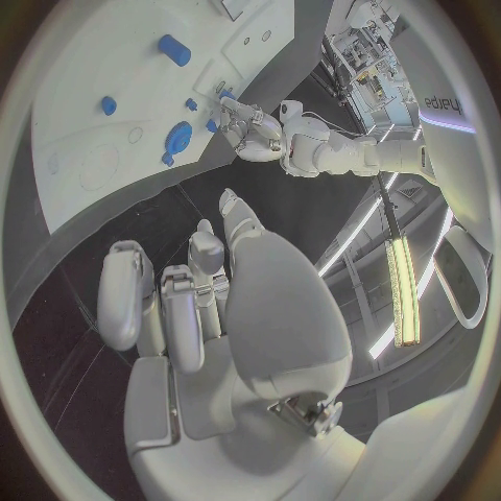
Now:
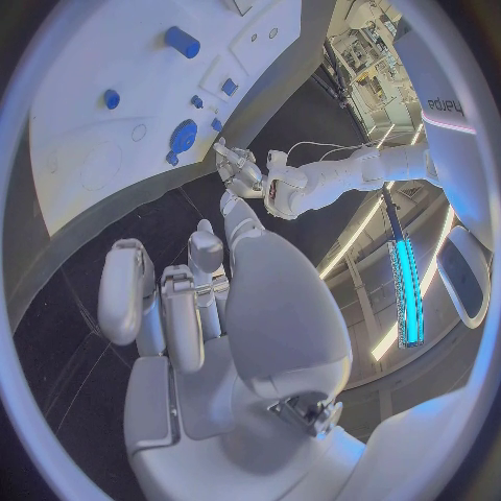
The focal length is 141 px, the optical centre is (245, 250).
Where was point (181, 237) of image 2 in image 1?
[179, 233]
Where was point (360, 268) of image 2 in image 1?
[358, 267]
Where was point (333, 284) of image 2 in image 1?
[331, 282]
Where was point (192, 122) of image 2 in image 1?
[187, 124]
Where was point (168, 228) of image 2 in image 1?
[166, 225]
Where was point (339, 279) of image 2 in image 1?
[338, 277]
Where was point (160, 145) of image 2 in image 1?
[155, 147]
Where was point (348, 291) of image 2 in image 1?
[346, 290]
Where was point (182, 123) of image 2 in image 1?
[177, 125]
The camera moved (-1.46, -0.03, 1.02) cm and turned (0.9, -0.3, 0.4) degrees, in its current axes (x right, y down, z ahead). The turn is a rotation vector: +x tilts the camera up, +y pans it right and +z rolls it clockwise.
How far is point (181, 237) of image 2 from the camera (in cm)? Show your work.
Match in image 1: (179, 233)
Lens distortion: too large to triangulate
Depth by eye ≈ 82.4 cm
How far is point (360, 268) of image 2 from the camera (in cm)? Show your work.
Match in image 1: (358, 267)
Lens distortion: too large to triangulate
Depth by eye ≈ 244.8 cm
